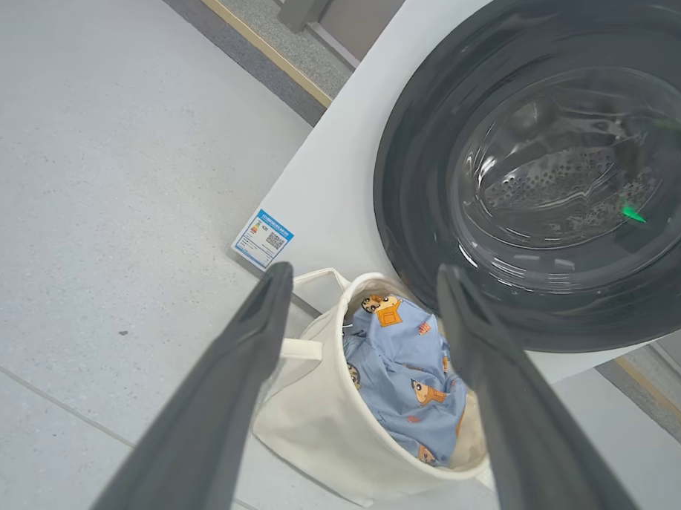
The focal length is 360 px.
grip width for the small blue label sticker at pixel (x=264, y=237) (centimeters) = 6.5
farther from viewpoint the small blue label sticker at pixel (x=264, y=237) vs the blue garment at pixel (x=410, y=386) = small blue label sticker
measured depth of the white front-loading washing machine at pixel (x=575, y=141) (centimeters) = 45.0
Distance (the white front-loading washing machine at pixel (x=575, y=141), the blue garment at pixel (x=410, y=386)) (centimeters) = 37.5
